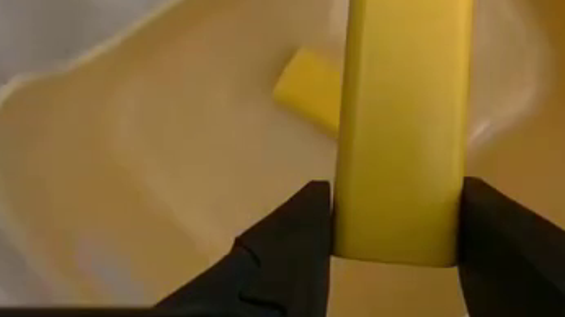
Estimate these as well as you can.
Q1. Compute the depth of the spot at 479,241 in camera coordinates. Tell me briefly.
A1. Around 3.3in.

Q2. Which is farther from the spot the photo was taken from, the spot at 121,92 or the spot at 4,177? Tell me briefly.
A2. Probably the spot at 121,92.

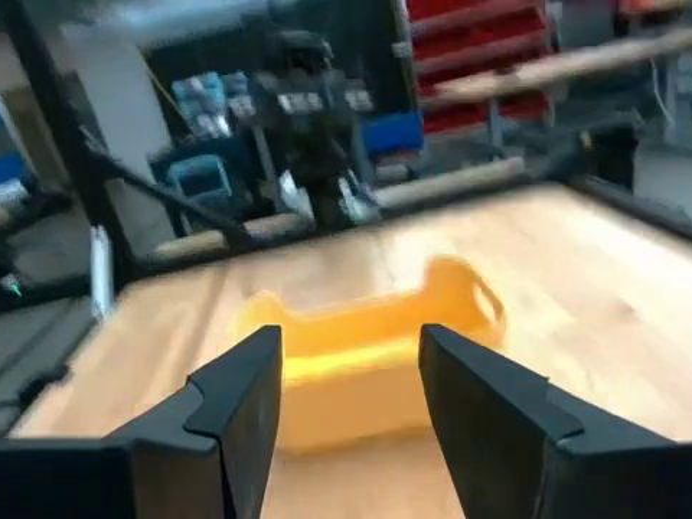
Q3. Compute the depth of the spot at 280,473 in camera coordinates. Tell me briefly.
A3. Around 13.0in.

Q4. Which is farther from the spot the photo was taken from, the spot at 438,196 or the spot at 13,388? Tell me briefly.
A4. Probably the spot at 13,388.

